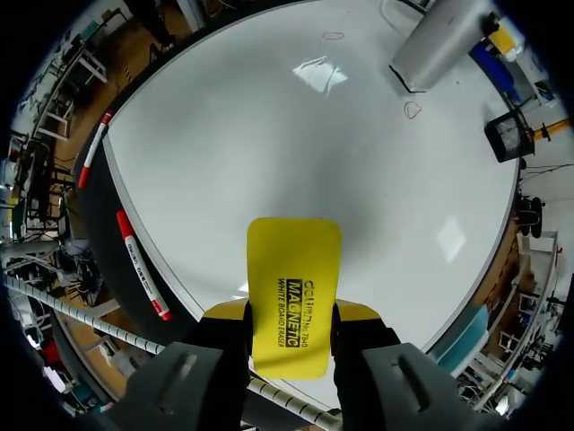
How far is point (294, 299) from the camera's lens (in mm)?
90

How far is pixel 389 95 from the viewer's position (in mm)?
175

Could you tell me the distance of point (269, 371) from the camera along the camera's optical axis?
0.089 m

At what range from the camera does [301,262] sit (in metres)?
0.090

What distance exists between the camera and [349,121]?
17.3 cm

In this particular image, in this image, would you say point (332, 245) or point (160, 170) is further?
point (160, 170)

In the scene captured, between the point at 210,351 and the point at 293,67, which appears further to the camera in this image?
the point at 293,67

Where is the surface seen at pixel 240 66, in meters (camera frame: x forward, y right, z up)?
(0.175, -0.065, 0.193)

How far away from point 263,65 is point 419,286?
323 millimetres

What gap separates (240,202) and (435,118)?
0.273m

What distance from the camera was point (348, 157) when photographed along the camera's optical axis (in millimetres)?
172

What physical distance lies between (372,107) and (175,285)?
29.5cm

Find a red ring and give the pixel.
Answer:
(413, 109)

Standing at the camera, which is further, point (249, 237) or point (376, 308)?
point (376, 308)

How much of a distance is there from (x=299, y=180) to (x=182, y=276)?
153mm

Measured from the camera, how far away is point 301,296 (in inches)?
3.53

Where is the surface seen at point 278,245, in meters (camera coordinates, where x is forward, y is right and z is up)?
(0.090, -0.006, -0.012)

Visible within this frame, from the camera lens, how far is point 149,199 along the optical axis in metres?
0.169
